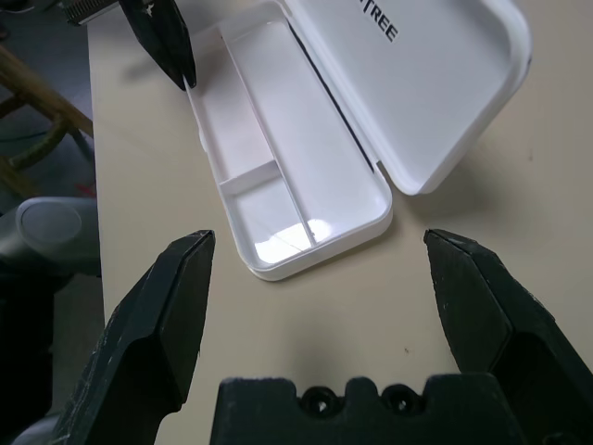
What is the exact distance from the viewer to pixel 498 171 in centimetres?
20.2

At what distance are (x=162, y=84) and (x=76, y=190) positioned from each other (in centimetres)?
119.1

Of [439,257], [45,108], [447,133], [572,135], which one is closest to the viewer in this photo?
[439,257]

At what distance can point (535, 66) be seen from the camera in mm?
231

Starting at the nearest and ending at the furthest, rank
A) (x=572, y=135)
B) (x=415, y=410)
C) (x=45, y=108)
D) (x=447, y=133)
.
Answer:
(x=415, y=410) < (x=447, y=133) < (x=572, y=135) < (x=45, y=108)

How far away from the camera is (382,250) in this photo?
7.53 inches

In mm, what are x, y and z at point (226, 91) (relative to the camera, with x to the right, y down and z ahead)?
(-46, -95, 264)

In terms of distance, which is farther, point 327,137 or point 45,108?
point 45,108

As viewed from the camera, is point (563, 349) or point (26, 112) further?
point (26, 112)

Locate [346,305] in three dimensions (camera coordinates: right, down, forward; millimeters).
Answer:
(28, 41, 181)

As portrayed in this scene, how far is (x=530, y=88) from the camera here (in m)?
0.224

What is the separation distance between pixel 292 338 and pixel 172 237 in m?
0.093

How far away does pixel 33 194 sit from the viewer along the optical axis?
1.117 m

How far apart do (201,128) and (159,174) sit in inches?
1.61

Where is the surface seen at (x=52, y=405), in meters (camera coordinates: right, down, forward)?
(-0.229, 0.176, 0.350)

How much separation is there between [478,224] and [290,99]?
0.141 meters

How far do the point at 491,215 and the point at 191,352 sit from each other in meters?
0.167

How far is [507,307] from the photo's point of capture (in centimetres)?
7.9

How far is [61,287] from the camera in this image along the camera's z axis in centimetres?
41.3

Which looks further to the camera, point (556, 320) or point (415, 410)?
point (556, 320)

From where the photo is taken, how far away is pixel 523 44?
0.408 feet

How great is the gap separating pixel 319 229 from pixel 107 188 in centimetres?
14.6

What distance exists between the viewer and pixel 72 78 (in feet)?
5.179
